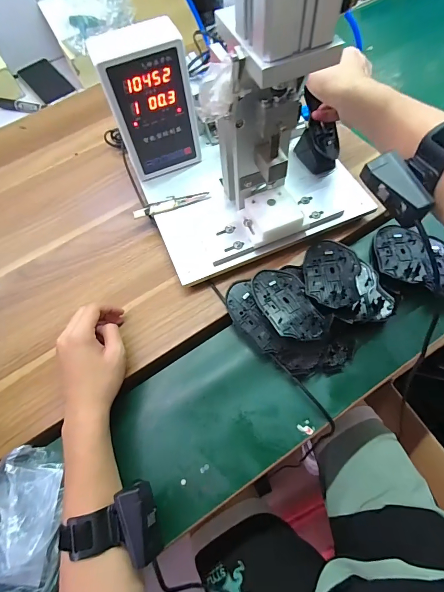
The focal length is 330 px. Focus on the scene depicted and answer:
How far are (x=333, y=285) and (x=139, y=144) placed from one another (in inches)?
13.43

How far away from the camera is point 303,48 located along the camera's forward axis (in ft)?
0.825

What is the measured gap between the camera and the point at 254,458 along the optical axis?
0.393m

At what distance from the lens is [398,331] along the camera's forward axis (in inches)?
17.28

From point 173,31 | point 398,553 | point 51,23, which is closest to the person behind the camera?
point 173,31

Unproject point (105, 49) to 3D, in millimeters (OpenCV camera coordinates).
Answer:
(-138, -290, 385)

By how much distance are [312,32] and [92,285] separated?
396 millimetres

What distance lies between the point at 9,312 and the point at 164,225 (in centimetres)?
25.3

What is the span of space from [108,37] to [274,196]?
0.913 ft

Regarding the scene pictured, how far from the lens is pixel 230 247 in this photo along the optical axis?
1.463ft

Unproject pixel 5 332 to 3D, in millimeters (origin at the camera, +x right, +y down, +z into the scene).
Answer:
(-296, 50, 447)

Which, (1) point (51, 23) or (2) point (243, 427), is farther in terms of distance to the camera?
(1) point (51, 23)

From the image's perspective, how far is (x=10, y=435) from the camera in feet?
1.289

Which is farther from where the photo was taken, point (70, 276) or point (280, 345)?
point (70, 276)

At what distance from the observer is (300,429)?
40.2 centimetres

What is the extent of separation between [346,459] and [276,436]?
22.0 centimetres

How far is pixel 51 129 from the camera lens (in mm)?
714

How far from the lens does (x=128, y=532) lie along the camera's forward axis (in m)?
0.312

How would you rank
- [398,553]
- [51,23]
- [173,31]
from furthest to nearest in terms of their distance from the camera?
[51,23] > [398,553] > [173,31]

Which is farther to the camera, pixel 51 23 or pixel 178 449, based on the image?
pixel 51 23

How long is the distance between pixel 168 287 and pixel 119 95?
0.253 meters

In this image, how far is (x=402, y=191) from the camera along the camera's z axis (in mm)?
291

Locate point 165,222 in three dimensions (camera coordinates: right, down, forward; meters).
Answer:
(-0.084, -0.110, 0.488)
